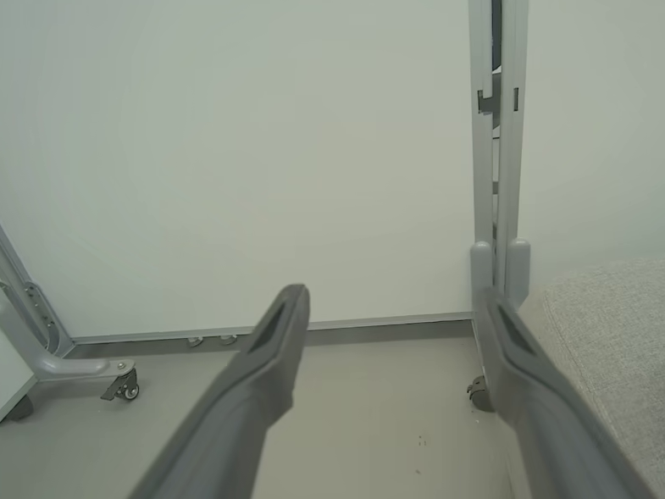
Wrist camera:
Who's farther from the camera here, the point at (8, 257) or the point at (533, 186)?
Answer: the point at (8, 257)
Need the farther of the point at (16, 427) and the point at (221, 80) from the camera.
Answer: the point at (16, 427)
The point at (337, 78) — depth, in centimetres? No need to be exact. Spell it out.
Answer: sixty-eight centimetres
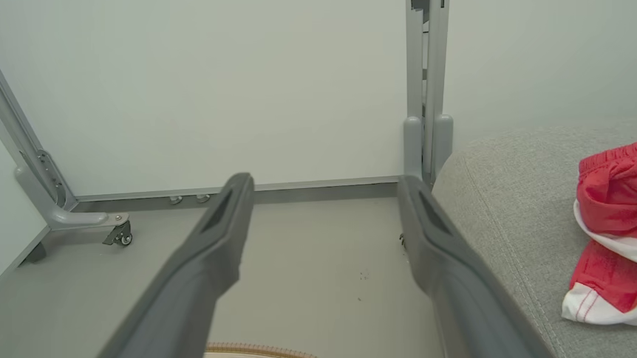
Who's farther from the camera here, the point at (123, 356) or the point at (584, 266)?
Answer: the point at (584, 266)
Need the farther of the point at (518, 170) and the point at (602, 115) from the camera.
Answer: the point at (602, 115)
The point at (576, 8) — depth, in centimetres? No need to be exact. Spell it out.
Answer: sixty-seven centimetres
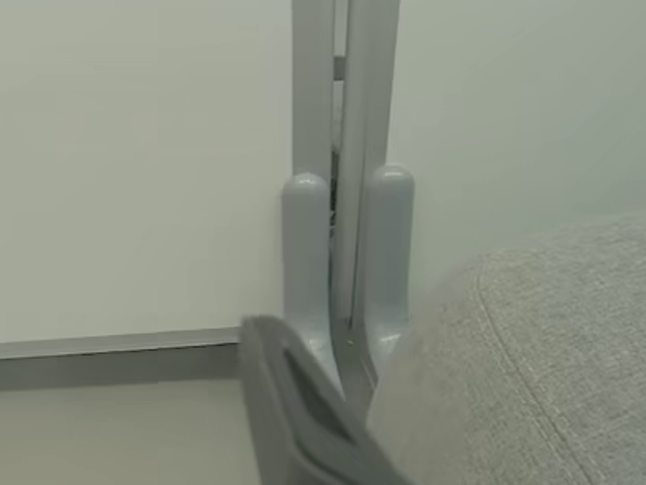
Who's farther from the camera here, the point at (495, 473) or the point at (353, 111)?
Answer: the point at (353, 111)
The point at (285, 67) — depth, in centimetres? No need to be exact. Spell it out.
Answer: sixty-six centimetres
